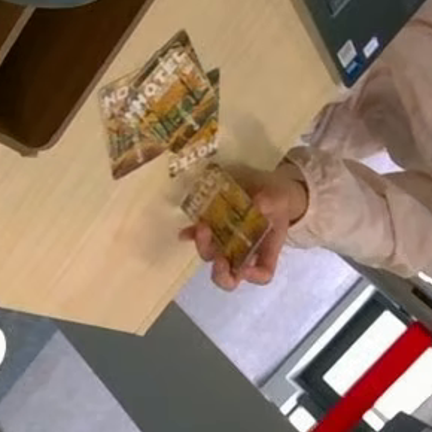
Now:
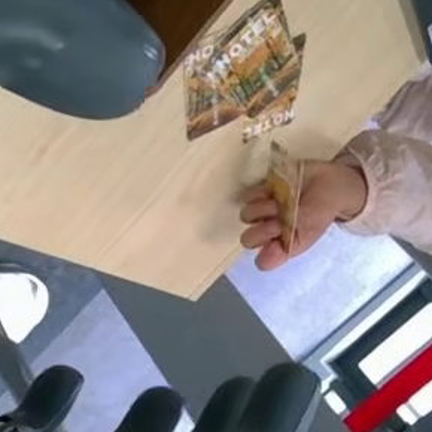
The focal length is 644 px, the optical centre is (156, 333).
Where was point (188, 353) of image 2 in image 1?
[148, 385]
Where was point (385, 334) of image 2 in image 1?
[346, 344]
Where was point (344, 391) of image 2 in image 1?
[312, 404]
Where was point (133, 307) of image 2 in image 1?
[88, 345]
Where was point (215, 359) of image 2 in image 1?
[175, 388]
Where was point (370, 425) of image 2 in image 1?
out of view
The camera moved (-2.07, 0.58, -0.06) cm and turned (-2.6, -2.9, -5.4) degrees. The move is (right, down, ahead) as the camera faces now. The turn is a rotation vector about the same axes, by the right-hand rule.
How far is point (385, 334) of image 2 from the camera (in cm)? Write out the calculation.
In image 1: (346, 344)
Lens distortion: small
Corrected for the turn = (346, 344) rotated by (2.6, 2.9, 5.4) degrees = (381, 334)
Shift in x = 381 - 385 = -4 px, too small to triangulate
Depth: about 375.2 cm
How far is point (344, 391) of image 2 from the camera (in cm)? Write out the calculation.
In image 1: (312, 404)
Lens distortion: small
Corrected for the turn = (312, 404) rotated by (2.6, 2.9, 5.4) degrees = (340, 391)
Shift in x = 340 - 344 = -4 px, too small to triangulate
Depth: about 373.5 cm
